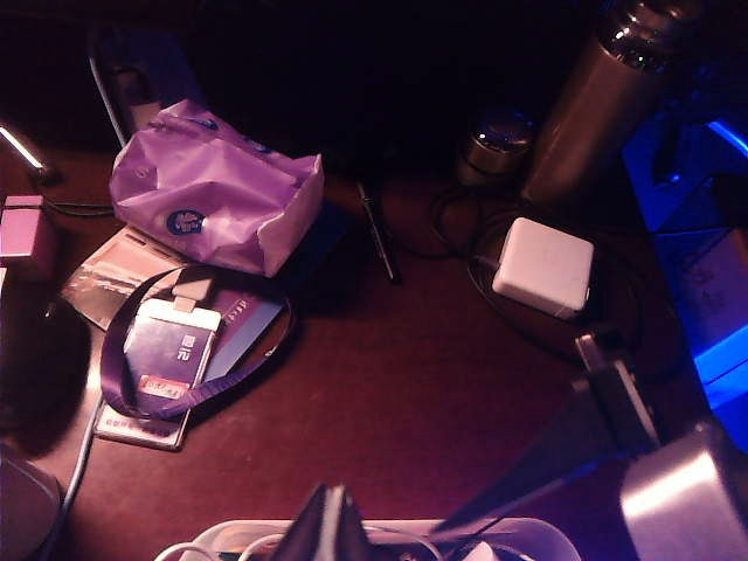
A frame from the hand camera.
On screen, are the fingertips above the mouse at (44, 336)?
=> No.
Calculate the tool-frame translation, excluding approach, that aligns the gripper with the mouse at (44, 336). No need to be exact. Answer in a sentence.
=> Aligning the claw with the mouse at (44, 336) in the tool frame takes 23cm to the left and 13cm down.
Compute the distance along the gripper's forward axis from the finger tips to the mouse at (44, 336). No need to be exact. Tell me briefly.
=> Close to 24cm.
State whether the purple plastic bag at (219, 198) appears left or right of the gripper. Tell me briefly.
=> Left, no doubt.
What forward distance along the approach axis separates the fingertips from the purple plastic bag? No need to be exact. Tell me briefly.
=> 30cm or so.
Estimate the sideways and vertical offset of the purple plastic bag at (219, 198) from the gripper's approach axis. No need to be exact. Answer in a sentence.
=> The gripper should go 11cm to the left and 6cm down.
